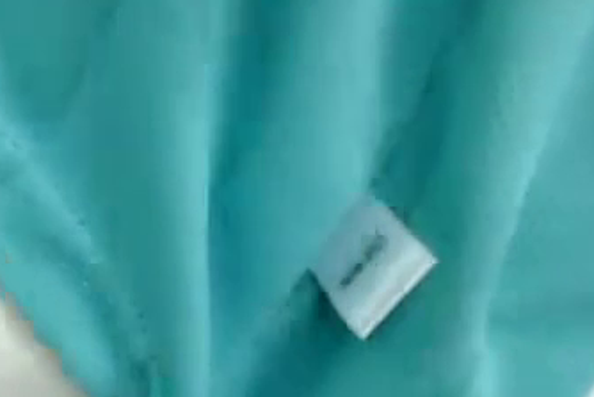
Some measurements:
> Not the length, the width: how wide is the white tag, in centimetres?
Approximately 1.7 cm
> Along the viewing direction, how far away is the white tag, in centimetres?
Approximately 12.9 cm
